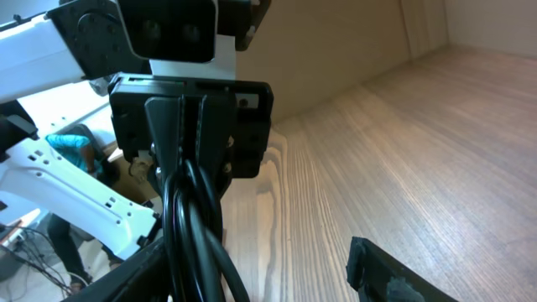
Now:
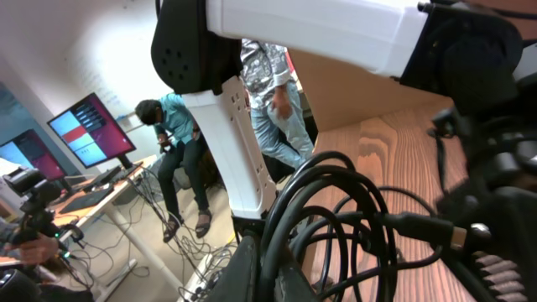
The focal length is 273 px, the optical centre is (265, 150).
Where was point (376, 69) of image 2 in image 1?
moved
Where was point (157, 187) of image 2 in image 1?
[48, 247]
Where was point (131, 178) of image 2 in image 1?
[4, 244]
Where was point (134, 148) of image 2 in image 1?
[5, 207]
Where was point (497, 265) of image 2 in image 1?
moved
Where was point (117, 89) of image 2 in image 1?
out of view
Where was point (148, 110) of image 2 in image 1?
hidden
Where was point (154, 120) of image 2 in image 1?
hidden
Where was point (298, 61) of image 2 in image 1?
hidden
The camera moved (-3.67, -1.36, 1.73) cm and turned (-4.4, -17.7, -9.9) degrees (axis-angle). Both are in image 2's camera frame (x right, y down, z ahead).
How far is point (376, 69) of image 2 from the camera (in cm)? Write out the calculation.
Same point in image 1: it moved, so can't triangulate
Estimated depth: about 22.2 cm
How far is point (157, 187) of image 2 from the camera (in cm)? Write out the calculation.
Same point in image 1: (48, 247)
Lens distortion: small
Without the rotation = (48, 247) rotated by (4.4, 17.7, 9.9) degrees = (155, 185)
Shift in x = 155 - 157 = -2 px, too small to triangulate
Estimated depth: about 274.8 cm
